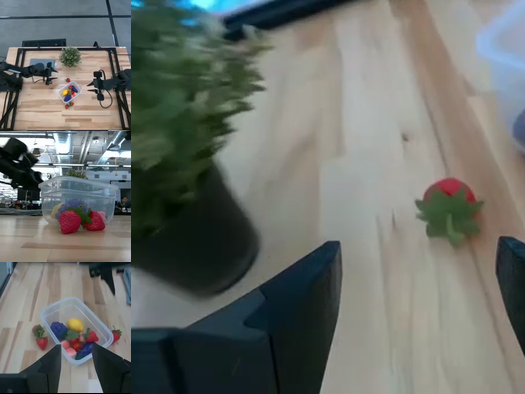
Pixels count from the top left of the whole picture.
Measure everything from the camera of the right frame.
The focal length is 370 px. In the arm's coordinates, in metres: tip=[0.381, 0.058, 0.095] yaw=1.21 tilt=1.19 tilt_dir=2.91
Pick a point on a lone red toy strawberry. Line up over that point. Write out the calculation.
Lone red toy strawberry: pixel (449, 207)
Going straight down, the gripper lands at: (467, 378)
Offset right in the image: about 0.007 m, ignoring height (the point only appears left of the landing spot because of the viewpoint)
Offset up in the image: about 0.080 m
Image right, in the arm's axes = (cos(yaw), sin(yaw)) = (cos(1.21), sin(1.21)) = (0.353, 0.936)
Image up, in the arm's axes = (-sin(yaw), cos(yaw)) = (-0.936, 0.353)
Move = offset right * image right + offset up * image up = 0.007 * (0.353, 0.936) + 0.080 * (-0.936, 0.353) = (-0.072, 0.035) m
New position = tip + move = (0.381, 0.058) + (-0.072, 0.035) = (0.309, 0.093) m
Length of the move = sqrt((-0.072)^2 + 0.035^2) = 0.080 m
Lined up already (within 0.02 m)? 0.080 >= 0.02, so no
